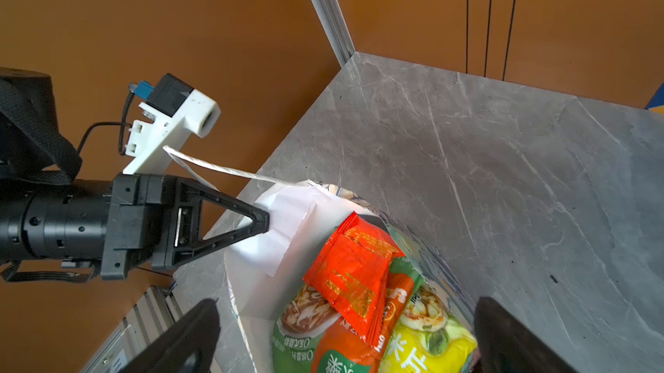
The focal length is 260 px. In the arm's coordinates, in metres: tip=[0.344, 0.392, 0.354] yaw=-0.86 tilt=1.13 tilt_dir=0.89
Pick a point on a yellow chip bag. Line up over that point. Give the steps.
Yellow chip bag: pixel (430, 346)
Where the gripper would land: (409, 340)
Error right in the picture ≈ 0.015 m
Error up in the picture ≈ -0.005 m
Picture right, in the arm's axes = (cos(yaw), sin(yaw)) = (cos(-0.86), sin(-0.86)) = (0.652, -0.758)
Picture up, in the arm's axes = (-sin(yaw), cos(yaw)) = (0.758, 0.652)
Move = error right * picture right + error up * picture up = 0.015 * (0.652, -0.758) + (-0.005) * (0.758, 0.652) = (0.006, -0.015) m
New position = tip + move = (0.344, 0.392) + (0.006, -0.015) = (0.350, 0.377) m
Length of the move = sqrt(0.006^2 + (-0.015)^2) = 0.016 m
Already lined up (within 0.02 m)? 0.016 < 0.02, so yes
